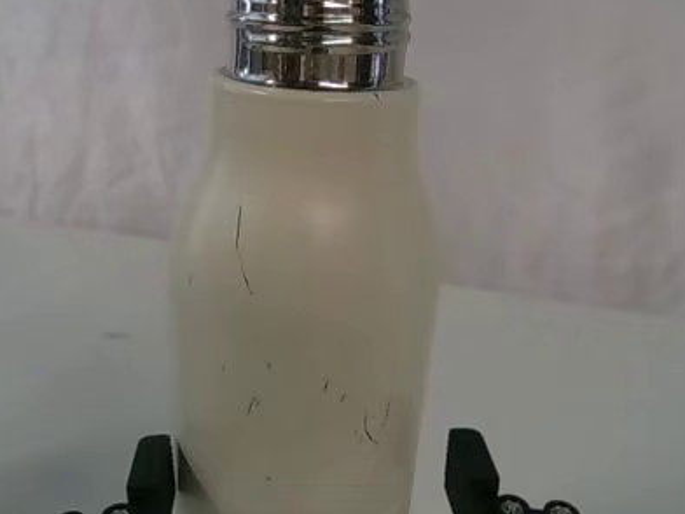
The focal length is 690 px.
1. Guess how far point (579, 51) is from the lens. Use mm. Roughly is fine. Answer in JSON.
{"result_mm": 535}
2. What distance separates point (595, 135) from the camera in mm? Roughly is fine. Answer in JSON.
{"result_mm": 554}
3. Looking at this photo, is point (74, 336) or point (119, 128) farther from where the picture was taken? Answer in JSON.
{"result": "point (119, 128)"}
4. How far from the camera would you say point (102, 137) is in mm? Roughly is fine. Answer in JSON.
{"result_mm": 640}
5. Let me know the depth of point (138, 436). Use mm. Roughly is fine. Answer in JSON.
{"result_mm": 350}
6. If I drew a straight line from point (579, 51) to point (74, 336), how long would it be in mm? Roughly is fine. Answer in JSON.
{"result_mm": 424}
